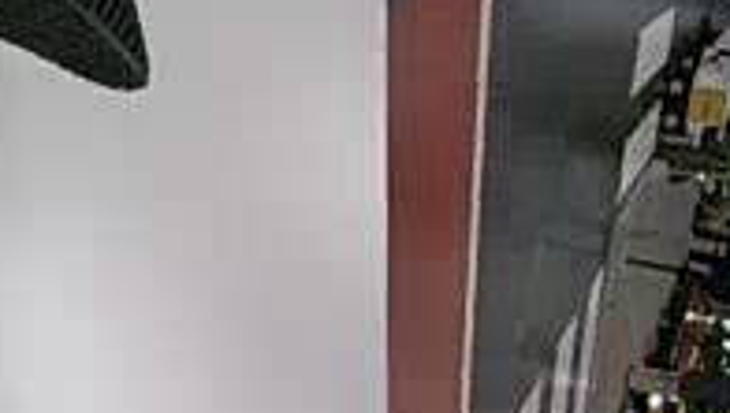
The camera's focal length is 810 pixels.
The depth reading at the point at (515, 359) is 4.48 meters.
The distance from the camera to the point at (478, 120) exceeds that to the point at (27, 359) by 3.01 meters.
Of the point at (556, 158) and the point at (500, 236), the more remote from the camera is the point at (556, 158).
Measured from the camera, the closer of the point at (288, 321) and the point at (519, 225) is the point at (288, 321).
